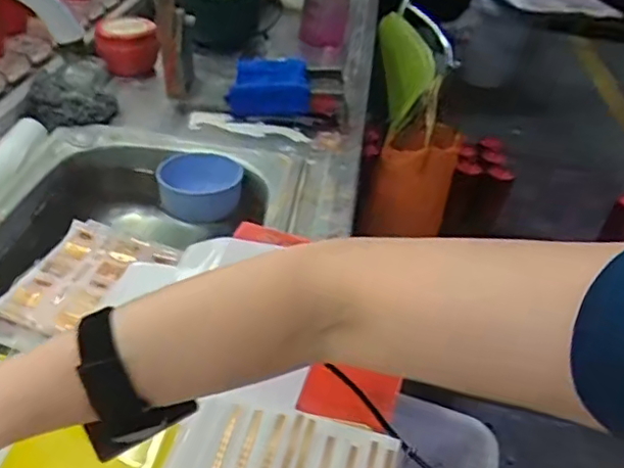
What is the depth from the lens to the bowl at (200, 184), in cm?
83.8
